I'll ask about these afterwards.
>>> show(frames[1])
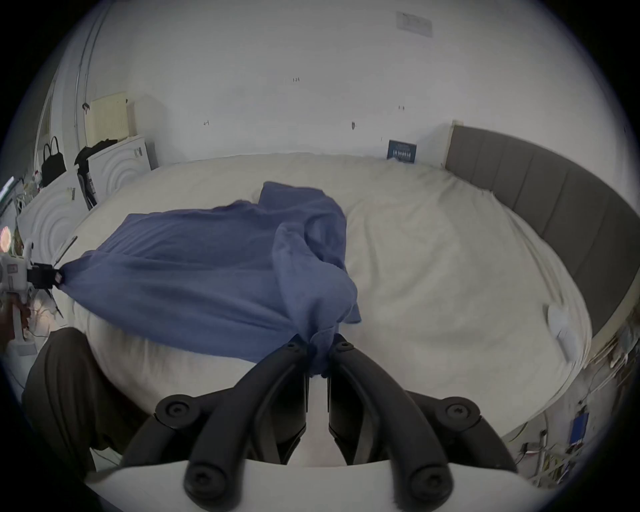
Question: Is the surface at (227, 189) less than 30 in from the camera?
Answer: Yes

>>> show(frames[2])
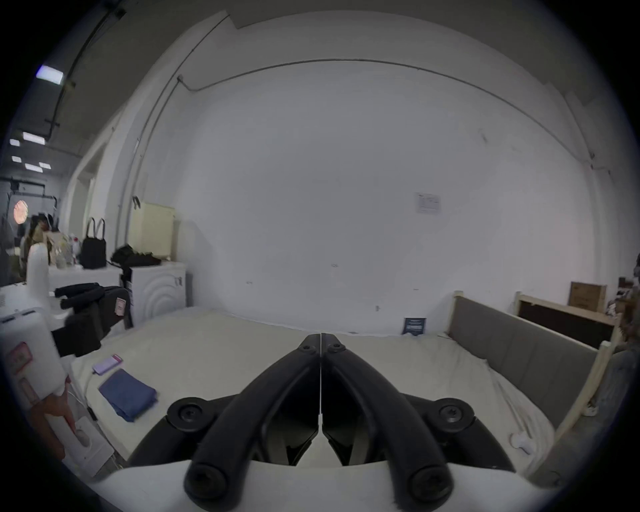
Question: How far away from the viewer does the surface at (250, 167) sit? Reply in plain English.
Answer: Measured from the camera, the surface at (250, 167) is 56.6 in away.

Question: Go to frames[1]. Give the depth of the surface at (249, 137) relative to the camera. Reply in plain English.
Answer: The camera sees the surface at (249, 137) at a depth of 40.1 in.

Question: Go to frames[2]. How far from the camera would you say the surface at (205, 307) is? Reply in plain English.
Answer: The surface at (205, 307) appears at a camera distance of 54.4 in.

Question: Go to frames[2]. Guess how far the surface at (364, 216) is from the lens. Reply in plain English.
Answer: From where the picture was taken, the surface at (364, 216) is about 51.7 in away.

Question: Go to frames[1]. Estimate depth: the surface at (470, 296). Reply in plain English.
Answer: The estimated depth of the surface at (470, 296) from the camera is 8.8 in.

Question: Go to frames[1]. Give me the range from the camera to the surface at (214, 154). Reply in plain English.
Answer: The photo places the surface at (214, 154) at a depth of 43.0 in.

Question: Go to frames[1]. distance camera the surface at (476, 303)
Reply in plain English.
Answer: Relative to the camera, the surface at (476, 303) sits at a depth of 8.4 in.

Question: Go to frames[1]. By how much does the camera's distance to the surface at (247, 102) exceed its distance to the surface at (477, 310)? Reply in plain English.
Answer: The additional distance from the camera to the surface at (247, 102), beyond the surface at (477, 310), is 26.0 in.

